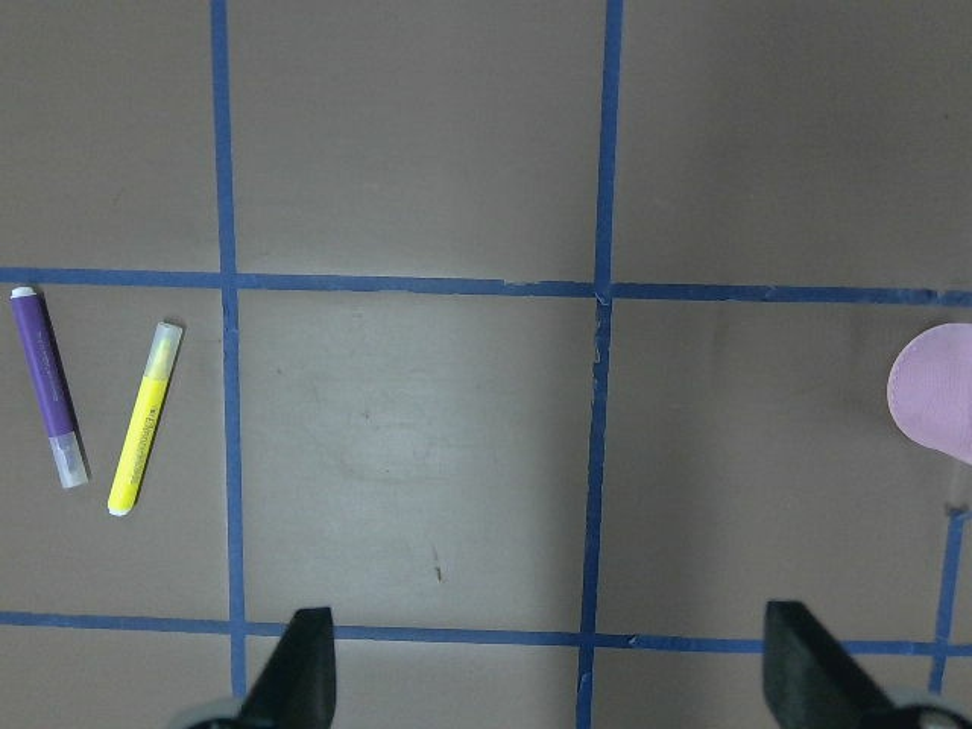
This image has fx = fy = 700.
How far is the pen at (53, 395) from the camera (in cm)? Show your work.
Actual size ~ 13.4 cm
Endpoints: (23, 287), (78, 485)
Size in pixels = sqrt((78 - 23)**2 + (485 - 287)**2) = 205 px
Distance from the camera = focal length * actual size / size in pixels = 700 * 13.4 / 205 = 45.8 cm
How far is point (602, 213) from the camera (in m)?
0.44
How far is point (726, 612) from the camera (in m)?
0.48
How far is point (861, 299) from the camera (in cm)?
44.7
